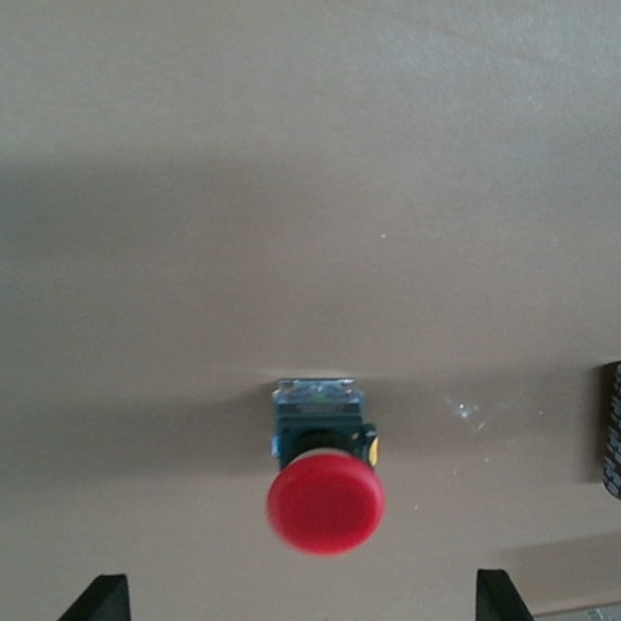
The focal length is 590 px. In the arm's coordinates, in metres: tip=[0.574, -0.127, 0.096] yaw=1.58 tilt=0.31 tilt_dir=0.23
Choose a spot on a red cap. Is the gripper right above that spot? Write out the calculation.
Red cap: at (327, 500)
Where the gripper would land: (304, 523)
Error right in the image ≈ 0.007 m
Error up in the image ≈ 0.008 m
Image right, in the arm's axes = (cos(yaw), sin(yaw)) = (cos(1.58), sin(1.58)) = (-0.009, 1.000)
Image up, in the arm's axes = (-sin(yaw), cos(yaw)) = (-1.000, -0.009)
Move = error right × image right + error up × image up = 0.007 × (-0.009, 1.000) + 0.008 × (-1.000, -0.009) = (-0.008, 0.007) m
New position = tip + move = (0.574, -0.127) + (-0.008, 0.007) = (0.566, -0.120) m
Length of the move = √((-0.008)² + 0.007²) = 0.011 m
Lined up (within 0.02 m)? 0.011 < 0.02, so yes
